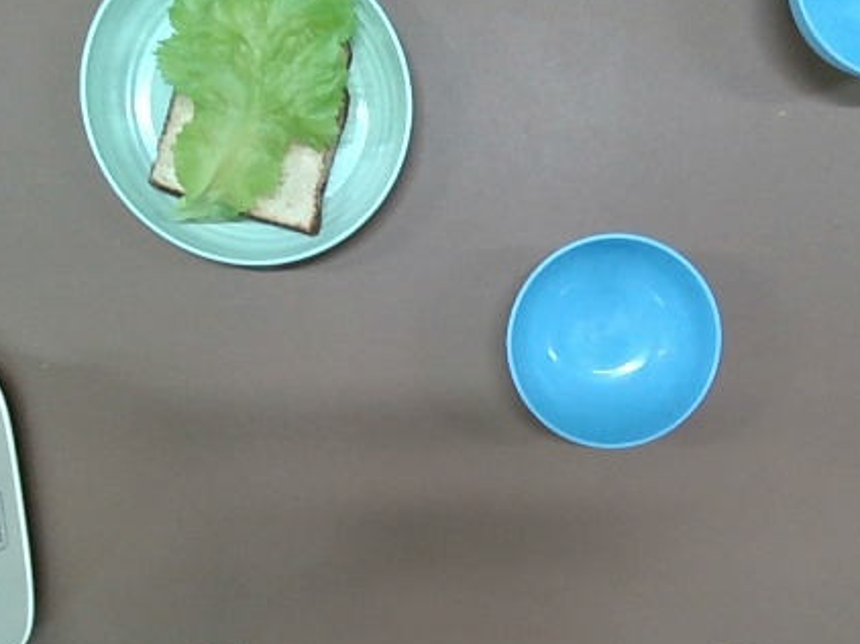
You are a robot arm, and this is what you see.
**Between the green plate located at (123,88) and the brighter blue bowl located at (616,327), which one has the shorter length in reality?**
The brighter blue bowl.

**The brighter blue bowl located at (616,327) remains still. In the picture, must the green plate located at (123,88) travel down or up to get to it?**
Down.

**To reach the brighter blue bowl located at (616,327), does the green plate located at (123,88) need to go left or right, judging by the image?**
Right.

